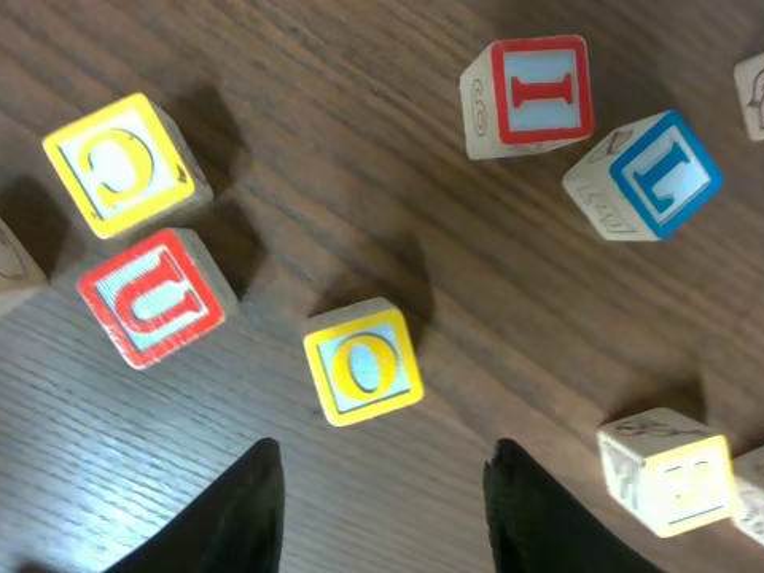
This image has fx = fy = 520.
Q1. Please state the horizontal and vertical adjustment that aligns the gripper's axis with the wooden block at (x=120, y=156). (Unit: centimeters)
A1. left: 6.9 cm / up: 4.3 cm

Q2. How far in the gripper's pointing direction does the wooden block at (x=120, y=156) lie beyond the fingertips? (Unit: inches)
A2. approximately 2.7 in

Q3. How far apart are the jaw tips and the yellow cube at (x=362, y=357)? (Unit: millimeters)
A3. approximately 57 mm

